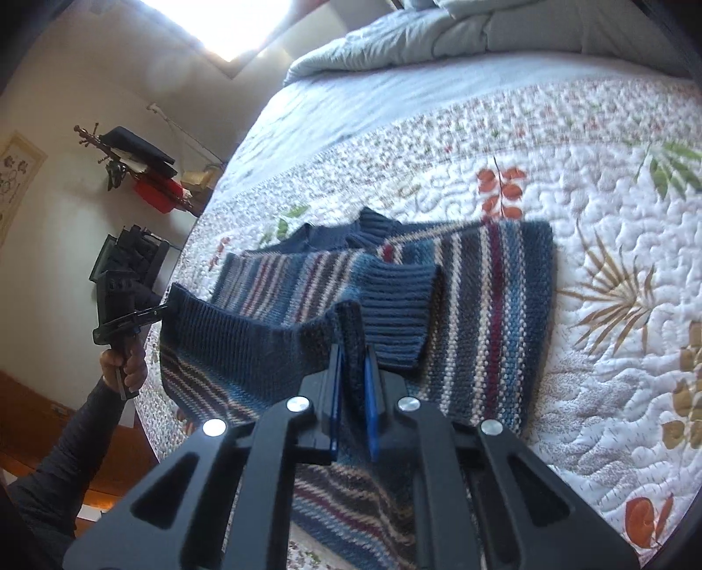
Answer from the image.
front-most of pixel (x=479, y=191), pixel (x=408, y=314) - Pixel (x=408, y=314).
measured depth of pixel (x=329, y=214) - 15.9 in.
closer one (pixel (x=365, y=238), pixel (x=442, y=72)) - Pixel (x=365, y=238).
estimated depth of pixel (x=172, y=219) - 81.0 in.
pixel (x=365, y=238) / pixel (x=479, y=191) distance - 5.6 in.
pixel (x=393, y=274) camera depth - 9.5 in.
